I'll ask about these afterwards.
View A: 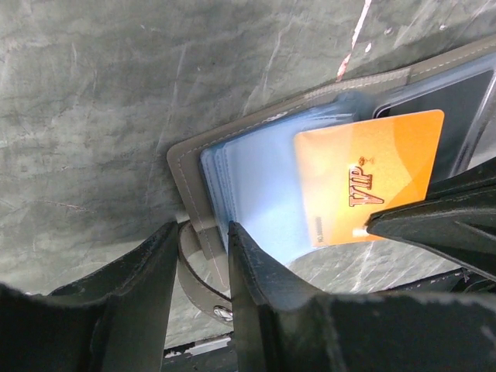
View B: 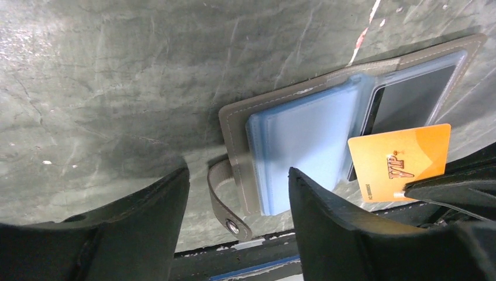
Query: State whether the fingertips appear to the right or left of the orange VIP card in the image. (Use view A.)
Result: left
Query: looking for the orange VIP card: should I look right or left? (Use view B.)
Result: right
